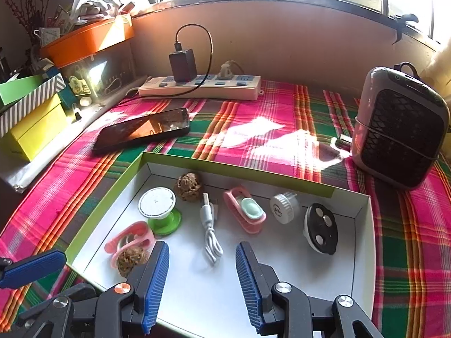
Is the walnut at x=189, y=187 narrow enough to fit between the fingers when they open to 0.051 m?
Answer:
Yep
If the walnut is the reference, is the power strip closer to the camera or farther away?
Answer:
Farther
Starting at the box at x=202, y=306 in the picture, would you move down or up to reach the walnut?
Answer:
Up
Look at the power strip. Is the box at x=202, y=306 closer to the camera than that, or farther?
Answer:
Closer
